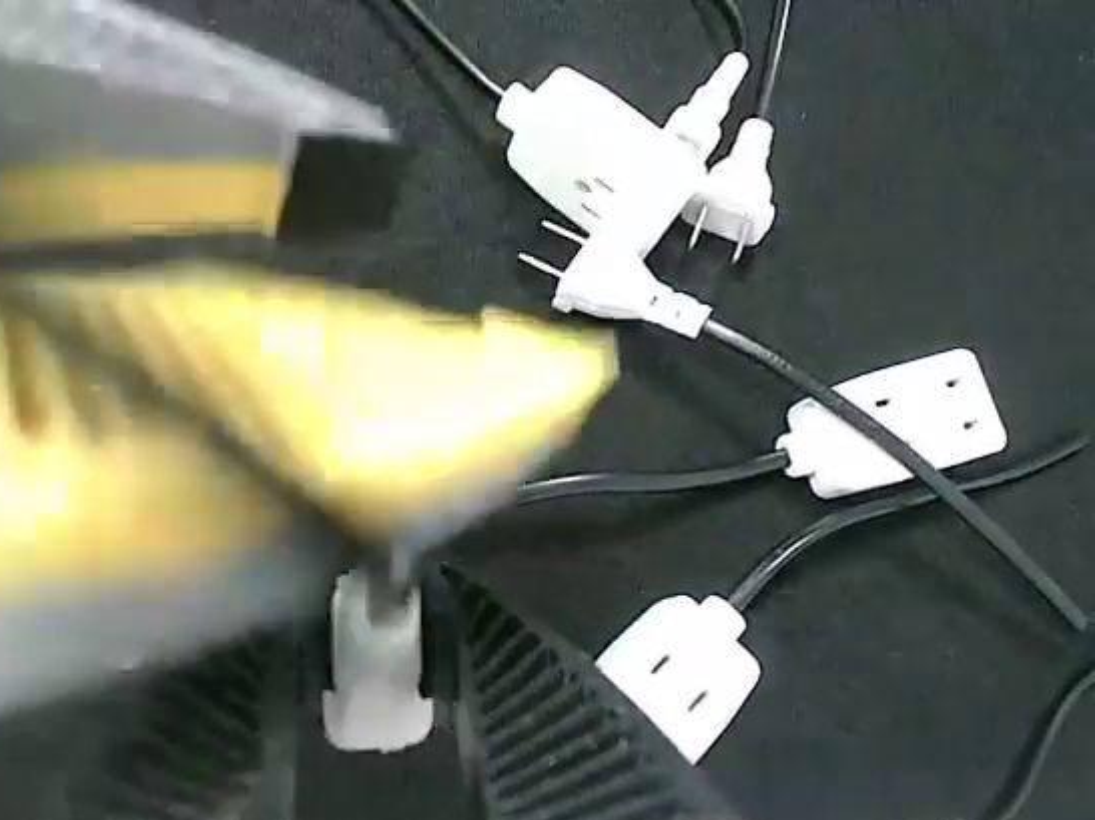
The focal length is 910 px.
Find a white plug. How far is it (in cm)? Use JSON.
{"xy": [376, 684], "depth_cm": 12.3}
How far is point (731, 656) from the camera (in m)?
0.217
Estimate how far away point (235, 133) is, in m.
0.101
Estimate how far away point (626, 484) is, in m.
0.244
